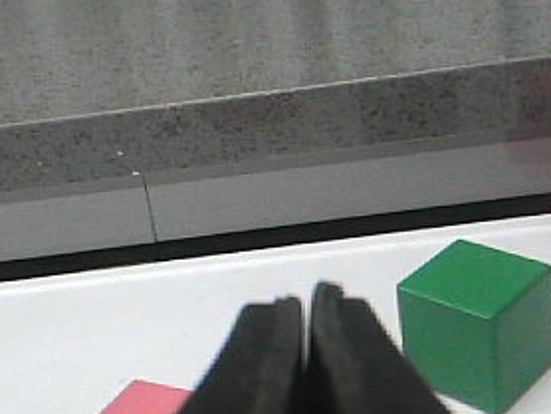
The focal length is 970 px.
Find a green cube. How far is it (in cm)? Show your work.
Pixel: (474, 306)
Edges: (477, 244), (477, 407)
Size in the image = 407 - 244 = 163 px
True size ~ 7.0 cm
Distance = focal length * true size / size in the image = 970 * 7.0 / 163 = 41.7 cm
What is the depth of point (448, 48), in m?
0.555
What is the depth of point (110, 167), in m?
0.545
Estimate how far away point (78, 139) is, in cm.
53.8
